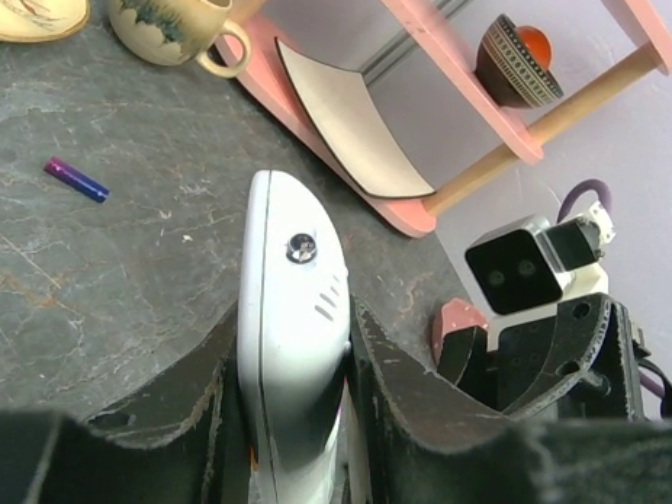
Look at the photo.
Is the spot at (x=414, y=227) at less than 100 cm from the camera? Yes.
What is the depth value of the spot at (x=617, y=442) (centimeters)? Approx. 3.4 cm.
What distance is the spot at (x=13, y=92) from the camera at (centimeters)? Approx. 37.7 cm.
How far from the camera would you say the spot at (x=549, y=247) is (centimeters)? Approx. 28.2 cm.
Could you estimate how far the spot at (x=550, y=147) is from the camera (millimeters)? Approx. 809 mm.
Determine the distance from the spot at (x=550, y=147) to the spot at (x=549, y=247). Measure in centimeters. Approx. 58.1 cm.
